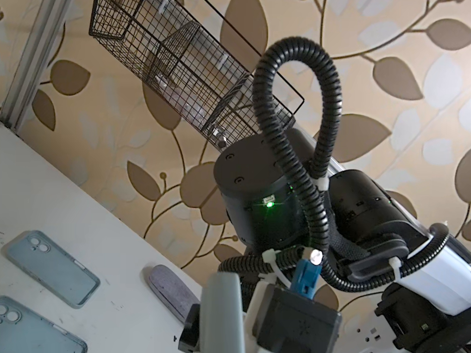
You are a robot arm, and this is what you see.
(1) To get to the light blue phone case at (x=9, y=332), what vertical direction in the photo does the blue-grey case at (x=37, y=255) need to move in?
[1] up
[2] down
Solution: 2
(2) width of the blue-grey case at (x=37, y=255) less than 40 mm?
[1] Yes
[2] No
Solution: 2
